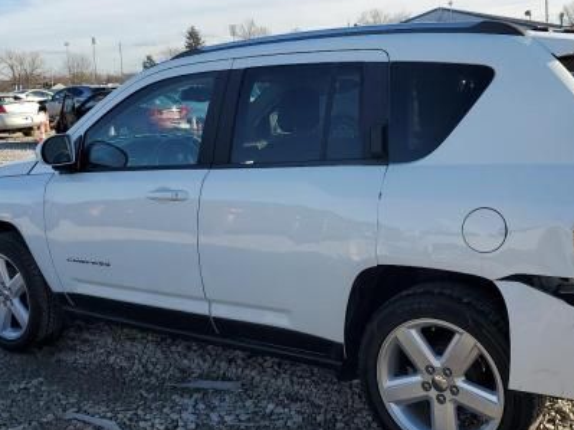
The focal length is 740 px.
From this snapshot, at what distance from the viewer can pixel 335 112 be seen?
3450mm

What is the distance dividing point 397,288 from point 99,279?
1.88 m

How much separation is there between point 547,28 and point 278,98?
130 cm

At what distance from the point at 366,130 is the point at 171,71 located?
1.32 metres

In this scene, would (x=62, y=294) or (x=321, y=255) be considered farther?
(x=62, y=294)

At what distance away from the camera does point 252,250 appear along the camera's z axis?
357 centimetres

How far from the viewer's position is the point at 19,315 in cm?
485

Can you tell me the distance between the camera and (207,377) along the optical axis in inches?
171

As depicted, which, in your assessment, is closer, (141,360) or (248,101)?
(248,101)

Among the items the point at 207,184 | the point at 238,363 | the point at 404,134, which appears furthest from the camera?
the point at 238,363

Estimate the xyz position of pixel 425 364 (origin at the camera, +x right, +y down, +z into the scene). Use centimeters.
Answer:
(59, 64, 311)

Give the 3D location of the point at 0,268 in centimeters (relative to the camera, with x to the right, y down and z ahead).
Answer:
(-183, 34, 492)

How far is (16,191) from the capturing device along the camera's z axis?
4751mm

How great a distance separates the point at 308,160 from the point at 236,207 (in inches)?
16.9

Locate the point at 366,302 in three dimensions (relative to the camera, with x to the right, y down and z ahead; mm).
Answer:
(358, 397, 3338)

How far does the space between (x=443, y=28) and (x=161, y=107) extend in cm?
165

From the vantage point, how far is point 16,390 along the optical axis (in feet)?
14.1

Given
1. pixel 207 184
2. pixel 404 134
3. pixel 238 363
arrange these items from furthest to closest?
pixel 238 363
pixel 207 184
pixel 404 134

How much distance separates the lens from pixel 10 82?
3179 inches

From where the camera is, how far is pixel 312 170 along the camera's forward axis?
3.41 meters

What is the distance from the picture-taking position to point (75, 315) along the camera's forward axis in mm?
4629

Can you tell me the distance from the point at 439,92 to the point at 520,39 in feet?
1.27
